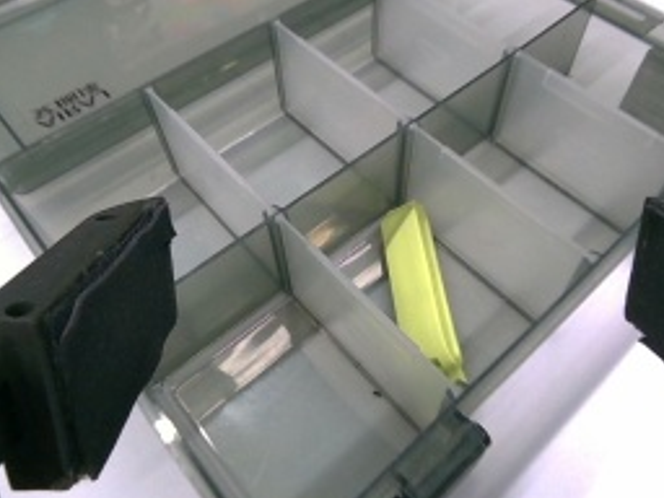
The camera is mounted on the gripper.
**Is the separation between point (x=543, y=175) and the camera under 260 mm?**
Yep

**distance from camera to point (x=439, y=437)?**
11.7 cm

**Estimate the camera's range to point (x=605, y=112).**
16.2 cm

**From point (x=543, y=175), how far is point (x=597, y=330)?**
6.1 cm

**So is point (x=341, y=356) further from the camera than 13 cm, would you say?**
Yep

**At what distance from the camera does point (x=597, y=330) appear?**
16.8 cm

